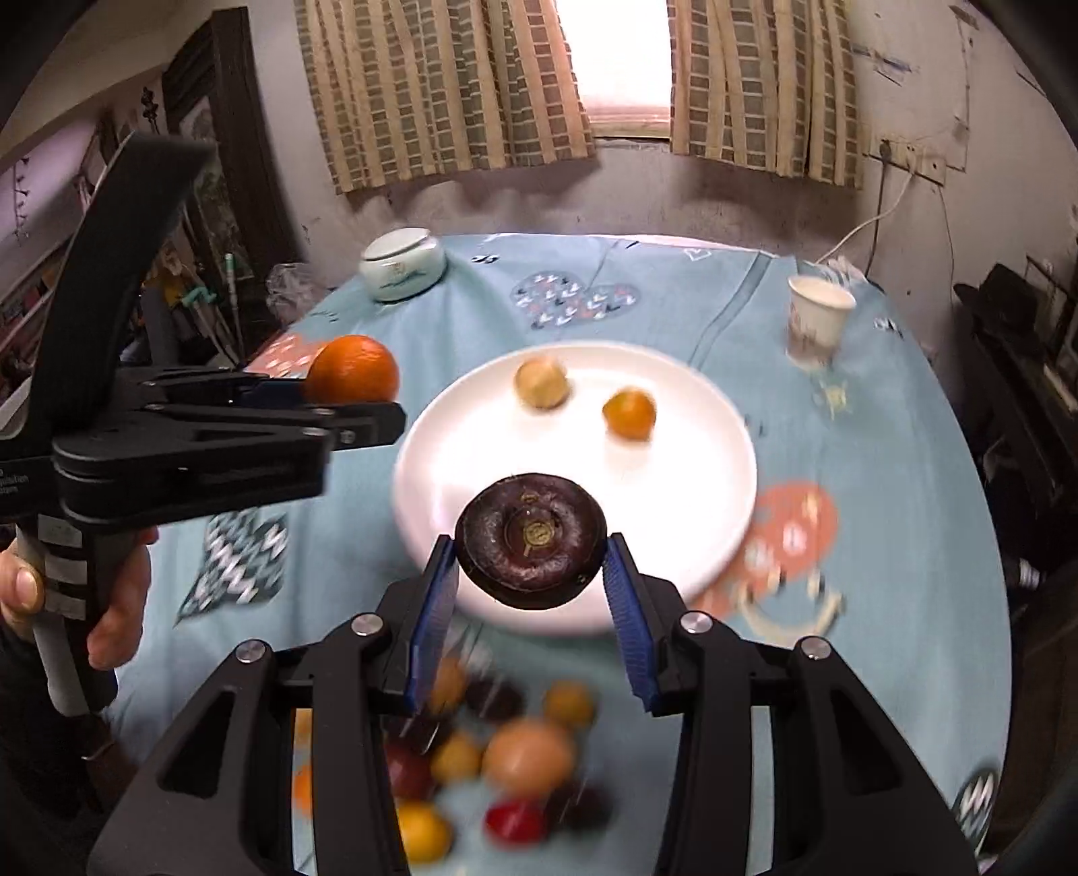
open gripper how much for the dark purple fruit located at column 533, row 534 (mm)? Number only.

40

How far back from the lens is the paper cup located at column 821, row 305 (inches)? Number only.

11.7

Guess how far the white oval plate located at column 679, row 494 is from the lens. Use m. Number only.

0.278

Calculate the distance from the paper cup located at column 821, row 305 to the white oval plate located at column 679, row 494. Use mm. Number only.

227

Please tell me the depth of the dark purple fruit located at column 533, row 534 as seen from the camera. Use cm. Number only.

11.2

